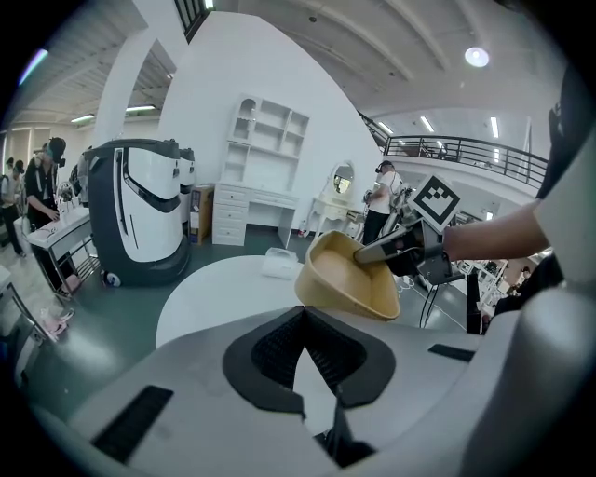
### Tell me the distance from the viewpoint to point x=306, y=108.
around 170.6 centimetres

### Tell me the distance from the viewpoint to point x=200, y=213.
around 135.9 centimetres

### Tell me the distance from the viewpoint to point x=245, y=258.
around 46.4 centimetres

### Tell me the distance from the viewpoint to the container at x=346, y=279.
around 21.8 centimetres

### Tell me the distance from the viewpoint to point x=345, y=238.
around 25.5 centimetres

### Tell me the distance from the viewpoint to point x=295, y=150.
around 193.3 centimetres

